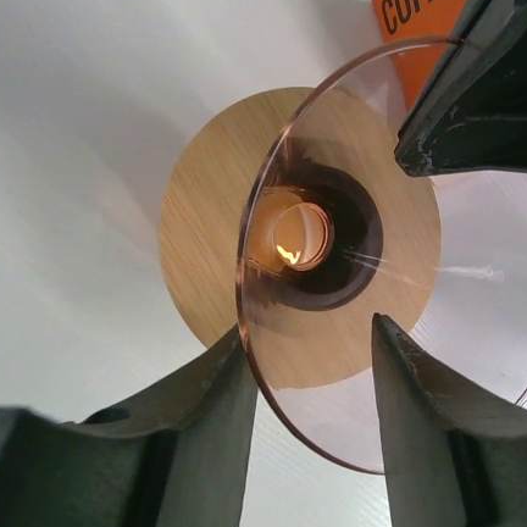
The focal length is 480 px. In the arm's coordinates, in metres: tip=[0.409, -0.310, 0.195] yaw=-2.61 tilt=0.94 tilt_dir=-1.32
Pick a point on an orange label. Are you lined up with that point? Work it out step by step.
Orange label: pixel (419, 3)
Where the gripper would land, going straight down: (283, 313)
Gap right in the image ≈ 0.110 m
Gap up in the image ≈ 0.183 m
Image right, in the arm's axes = (cos(yaw), sin(yaw)) = (cos(-2.61), sin(-2.61)) = (-0.862, -0.507)
Image up, in the arm's axes = (-sin(yaw), cos(yaw)) = (0.507, -0.862)
Move = gap right × image right + gap up × image up = 0.110 × (-0.862, -0.507) + 0.183 × (0.507, -0.862) = (-0.002, -0.214) m
Goal = tip + move = (0.409, -0.310) + (-0.002, -0.214) = (0.407, -0.524) m
Distance to move = √((-0.002)² + (-0.214)²) = 0.214 m
Lined up (within 0.02 m)? 0.214 ≥ 0.02, so no
